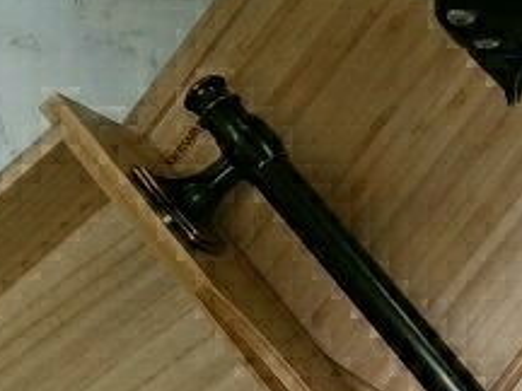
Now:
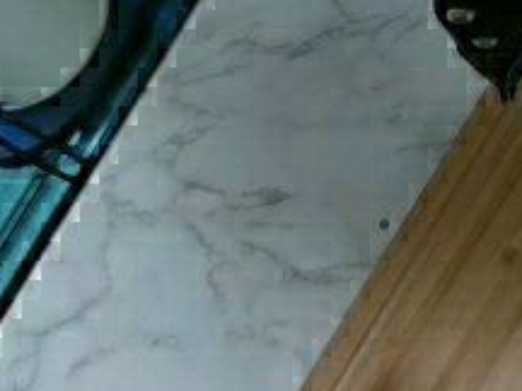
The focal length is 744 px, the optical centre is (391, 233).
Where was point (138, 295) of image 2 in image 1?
out of view
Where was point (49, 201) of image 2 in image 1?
out of view
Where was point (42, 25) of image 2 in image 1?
out of view
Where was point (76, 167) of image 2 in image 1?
out of view
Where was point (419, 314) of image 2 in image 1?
[267, 27]
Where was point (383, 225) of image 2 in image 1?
out of view
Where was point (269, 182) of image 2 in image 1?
out of view
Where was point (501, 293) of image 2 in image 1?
[344, 12]
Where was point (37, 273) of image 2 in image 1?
out of view
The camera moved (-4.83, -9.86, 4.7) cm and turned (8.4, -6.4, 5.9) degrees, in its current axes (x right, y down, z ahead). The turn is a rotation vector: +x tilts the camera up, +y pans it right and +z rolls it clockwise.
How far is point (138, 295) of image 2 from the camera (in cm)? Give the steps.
Same point in image 1: out of view, so can't triangulate
Depth ≈ 49.2 cm
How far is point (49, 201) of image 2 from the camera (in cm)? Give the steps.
Same point in image 1: out of view, so can't triangulate
Depth ≈ 52.2 cm
